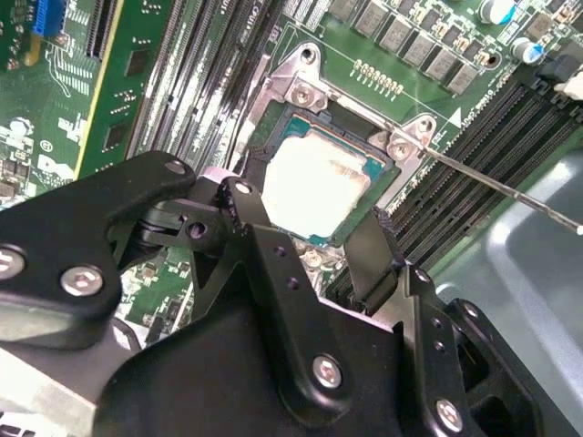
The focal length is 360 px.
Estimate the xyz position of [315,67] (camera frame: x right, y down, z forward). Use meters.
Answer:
(0.010, -0.056, 0.136)

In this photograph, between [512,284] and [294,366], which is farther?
[512,284]

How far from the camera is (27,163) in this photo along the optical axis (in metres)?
0.16

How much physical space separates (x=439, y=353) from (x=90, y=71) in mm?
153

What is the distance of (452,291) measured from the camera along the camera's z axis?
0.18m

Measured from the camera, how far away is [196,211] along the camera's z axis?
3.86 inches

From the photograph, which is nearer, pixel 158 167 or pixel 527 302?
pixel 158 167

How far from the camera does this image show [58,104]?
14.7 cm

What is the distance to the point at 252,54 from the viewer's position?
0.13m

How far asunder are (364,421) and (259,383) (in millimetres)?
21

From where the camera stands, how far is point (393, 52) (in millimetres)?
128

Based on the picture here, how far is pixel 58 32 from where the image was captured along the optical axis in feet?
0.43

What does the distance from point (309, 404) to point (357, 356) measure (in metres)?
0.02

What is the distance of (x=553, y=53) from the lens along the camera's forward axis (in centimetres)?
12.6

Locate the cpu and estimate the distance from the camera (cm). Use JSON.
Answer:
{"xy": [314, 187], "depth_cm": 15.9}

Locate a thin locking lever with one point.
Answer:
[502,185]

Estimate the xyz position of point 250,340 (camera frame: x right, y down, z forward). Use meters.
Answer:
(-0.007, 0.024, 0.069)

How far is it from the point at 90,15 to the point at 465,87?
0.14 m

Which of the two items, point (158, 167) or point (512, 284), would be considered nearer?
point (158, 167)
